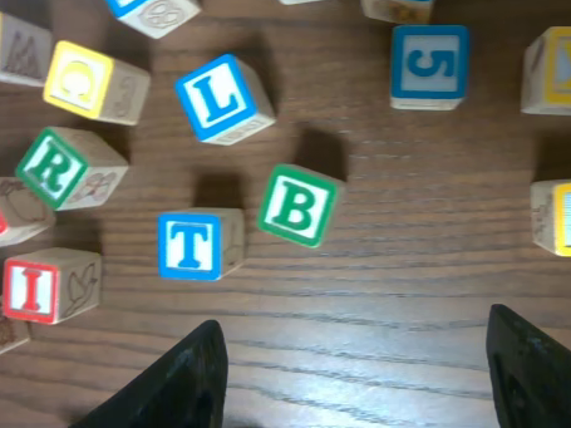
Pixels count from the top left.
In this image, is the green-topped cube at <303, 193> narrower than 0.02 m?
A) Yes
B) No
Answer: B
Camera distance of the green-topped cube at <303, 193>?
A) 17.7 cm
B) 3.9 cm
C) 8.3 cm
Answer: A
